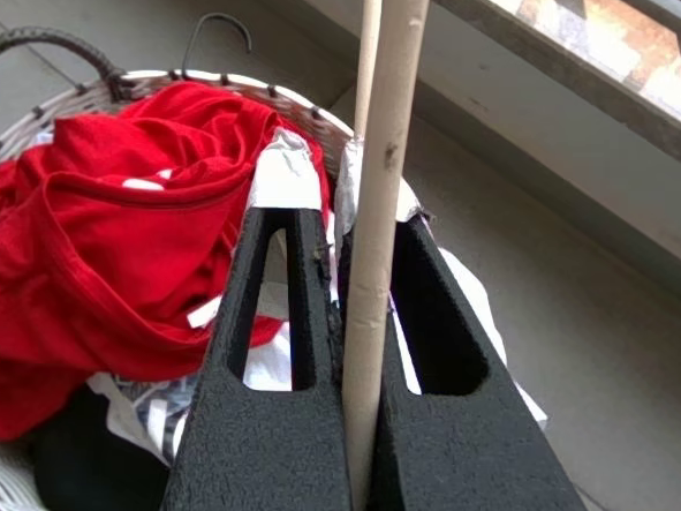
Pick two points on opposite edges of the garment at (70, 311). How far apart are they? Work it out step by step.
True size ~ 25.3 cm
Edges: (20, 435), (161, 90)
Apparent size = sqrt((161 - 20)**2 + (435 - 90)**2) = 373 px
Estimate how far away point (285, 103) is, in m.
0.562
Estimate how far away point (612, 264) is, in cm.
83.4
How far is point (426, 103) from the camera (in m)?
0.885
